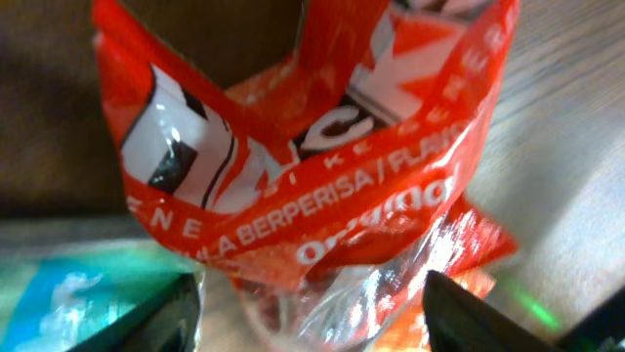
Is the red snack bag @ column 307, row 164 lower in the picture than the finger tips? no
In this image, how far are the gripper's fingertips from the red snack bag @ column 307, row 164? 45mm
